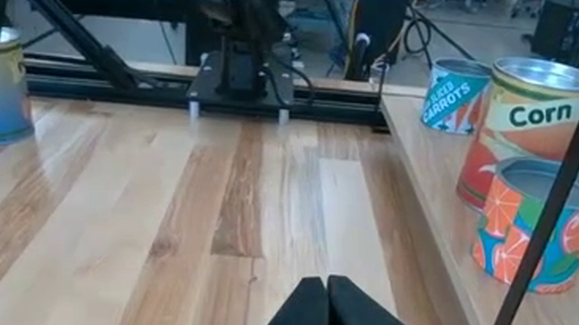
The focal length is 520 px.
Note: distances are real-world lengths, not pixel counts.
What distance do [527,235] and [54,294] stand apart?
300 mm

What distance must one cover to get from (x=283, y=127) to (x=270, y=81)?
6.4 centimetres

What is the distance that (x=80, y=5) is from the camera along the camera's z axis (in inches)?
40.34

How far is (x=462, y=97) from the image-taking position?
1.715ft

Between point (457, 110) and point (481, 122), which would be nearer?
point (481, 122)

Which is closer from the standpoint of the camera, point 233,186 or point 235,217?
point 235,217

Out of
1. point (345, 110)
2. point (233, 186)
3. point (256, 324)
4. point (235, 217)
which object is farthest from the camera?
point (345, 110)

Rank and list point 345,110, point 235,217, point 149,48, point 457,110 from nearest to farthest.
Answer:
point 235,217 < point 457,110 < point 345,110 < point 149,48

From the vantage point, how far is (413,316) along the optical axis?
34.6 cm

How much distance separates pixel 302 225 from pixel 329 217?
0.094ft

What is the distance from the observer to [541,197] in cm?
31.0

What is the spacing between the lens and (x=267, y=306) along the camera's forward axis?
1.117 ft

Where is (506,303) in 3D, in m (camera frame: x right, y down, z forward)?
(0.108, 0.070, 0.254)

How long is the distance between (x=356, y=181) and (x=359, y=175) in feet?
0.04

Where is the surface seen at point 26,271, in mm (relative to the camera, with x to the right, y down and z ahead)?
(-184, 76, 345)

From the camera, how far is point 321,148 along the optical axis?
0.58 meters

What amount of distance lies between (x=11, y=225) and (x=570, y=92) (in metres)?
0.42

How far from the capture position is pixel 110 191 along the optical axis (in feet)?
1.49

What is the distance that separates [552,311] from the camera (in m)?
0.30

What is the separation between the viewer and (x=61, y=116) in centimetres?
59.3

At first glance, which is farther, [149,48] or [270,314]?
[149,48]

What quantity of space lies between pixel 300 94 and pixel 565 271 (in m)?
0.43

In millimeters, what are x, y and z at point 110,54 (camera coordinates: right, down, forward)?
(-220, -131, 634)
